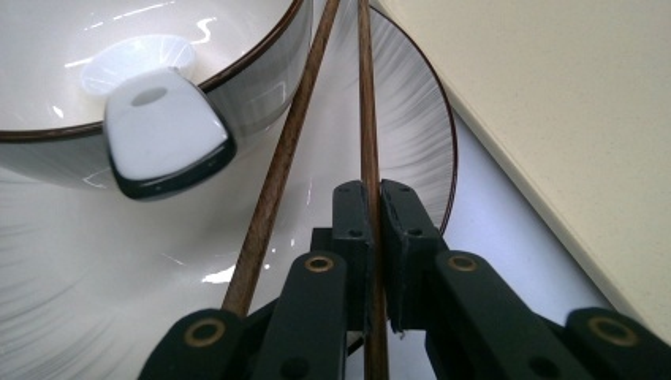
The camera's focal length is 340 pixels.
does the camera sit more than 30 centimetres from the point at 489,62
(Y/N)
N
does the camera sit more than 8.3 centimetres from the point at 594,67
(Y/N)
Y
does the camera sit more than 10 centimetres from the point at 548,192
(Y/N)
Y
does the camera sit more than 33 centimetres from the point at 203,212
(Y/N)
N
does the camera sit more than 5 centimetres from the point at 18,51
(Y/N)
Y
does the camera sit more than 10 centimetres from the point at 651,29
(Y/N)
Y
